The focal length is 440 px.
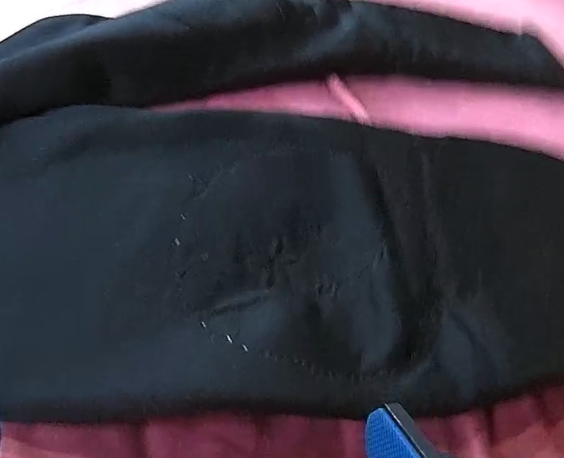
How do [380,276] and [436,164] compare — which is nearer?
[380,276]

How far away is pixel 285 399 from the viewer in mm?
173

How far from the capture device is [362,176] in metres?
0.26

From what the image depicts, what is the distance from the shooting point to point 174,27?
0.30 meters

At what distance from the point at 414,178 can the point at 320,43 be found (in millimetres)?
140

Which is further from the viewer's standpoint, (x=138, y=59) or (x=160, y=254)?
(x=138, y=59)

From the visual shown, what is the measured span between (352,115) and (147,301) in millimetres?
197

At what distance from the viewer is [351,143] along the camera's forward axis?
27.1 cm

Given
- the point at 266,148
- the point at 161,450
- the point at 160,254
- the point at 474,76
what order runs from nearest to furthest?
the point at 161,450, the point at 160,254, the point at 266,148, the point at 474,76

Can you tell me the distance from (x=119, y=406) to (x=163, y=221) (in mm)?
101

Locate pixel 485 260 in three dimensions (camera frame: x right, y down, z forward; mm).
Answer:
(116, 15, 229)

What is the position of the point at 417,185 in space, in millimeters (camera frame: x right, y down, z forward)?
(83, -27, 257)

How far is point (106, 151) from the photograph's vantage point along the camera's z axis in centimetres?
25.5

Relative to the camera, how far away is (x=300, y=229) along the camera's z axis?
0.753ft

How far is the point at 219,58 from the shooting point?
0.30 metres

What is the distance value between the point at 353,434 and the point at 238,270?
0.10 meters

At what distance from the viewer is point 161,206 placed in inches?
9.17

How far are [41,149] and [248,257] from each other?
16.1 centimetres

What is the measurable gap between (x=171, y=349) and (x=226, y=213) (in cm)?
8.1

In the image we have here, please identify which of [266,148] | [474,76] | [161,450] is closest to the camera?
[161,450]

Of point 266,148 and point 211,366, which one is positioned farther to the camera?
point 266,148

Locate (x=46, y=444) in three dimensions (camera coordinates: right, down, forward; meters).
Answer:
(-0.103, 0.098, 0.158)

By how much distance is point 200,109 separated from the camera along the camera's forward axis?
11.02 inches
